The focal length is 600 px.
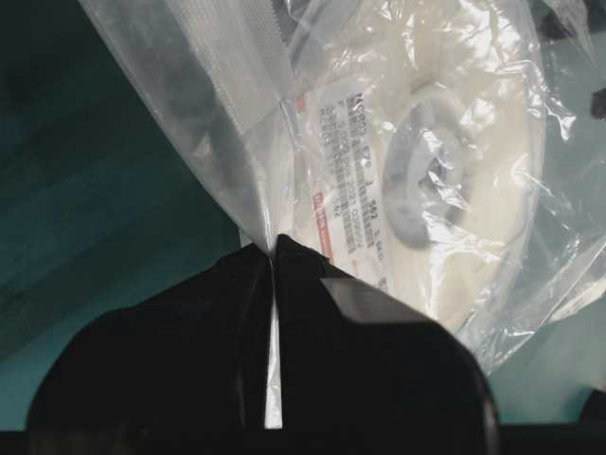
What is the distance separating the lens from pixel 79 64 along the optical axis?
4.90 inches

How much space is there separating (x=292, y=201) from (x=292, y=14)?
5.3cm

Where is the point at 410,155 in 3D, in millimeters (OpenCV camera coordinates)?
(41, -23, 206)

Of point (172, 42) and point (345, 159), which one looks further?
point (345, 159)

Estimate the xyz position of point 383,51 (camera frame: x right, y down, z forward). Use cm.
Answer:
(2.9, -5.4, 19.0)

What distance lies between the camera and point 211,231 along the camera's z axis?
0.156 meters

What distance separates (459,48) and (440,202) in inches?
2.18

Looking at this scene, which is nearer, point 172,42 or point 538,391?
point 172,42

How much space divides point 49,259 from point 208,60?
66 millimetres

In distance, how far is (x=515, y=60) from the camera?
9.47 inches

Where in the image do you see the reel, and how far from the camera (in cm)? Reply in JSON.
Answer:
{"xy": [473, 218], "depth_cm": 24.2}

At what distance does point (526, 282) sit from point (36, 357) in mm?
228

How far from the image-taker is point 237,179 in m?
0.163

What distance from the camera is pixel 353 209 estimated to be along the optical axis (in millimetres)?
193

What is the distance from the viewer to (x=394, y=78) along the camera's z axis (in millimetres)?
194

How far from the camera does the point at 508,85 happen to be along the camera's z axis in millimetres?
241

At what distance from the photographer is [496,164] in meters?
0.247

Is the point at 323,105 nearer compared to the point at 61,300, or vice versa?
the point at 61,300
